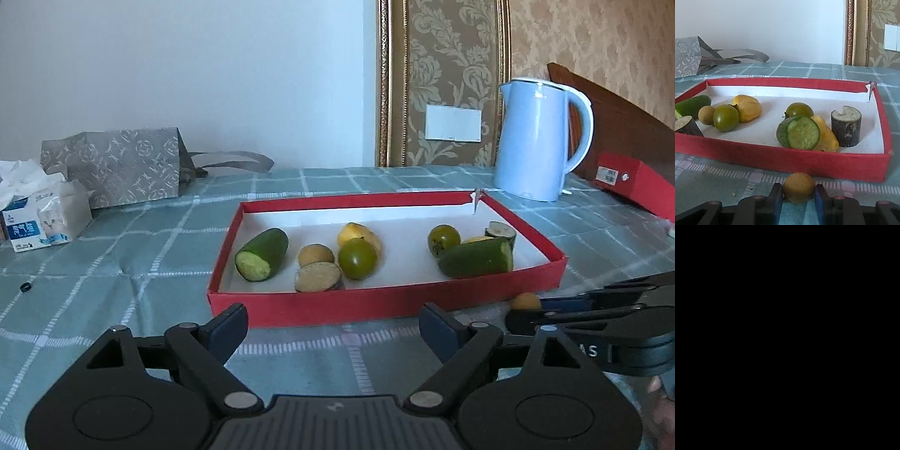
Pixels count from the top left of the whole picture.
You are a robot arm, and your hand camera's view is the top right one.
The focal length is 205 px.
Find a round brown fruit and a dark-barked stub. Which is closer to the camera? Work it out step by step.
Round brown fruit: pixel (799, 187), depth ~ 13.8 cm
Dark-barked stub: pixel (847, 127), depth ~ 21.3 cm
Comparison: 13.8 < 21.3
Closer to the camera: round brown fruit
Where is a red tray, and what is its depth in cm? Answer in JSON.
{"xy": [763, 157], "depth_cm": 18.7}
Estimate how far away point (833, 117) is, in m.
0.22
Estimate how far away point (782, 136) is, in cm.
18.1
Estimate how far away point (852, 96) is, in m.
0.33
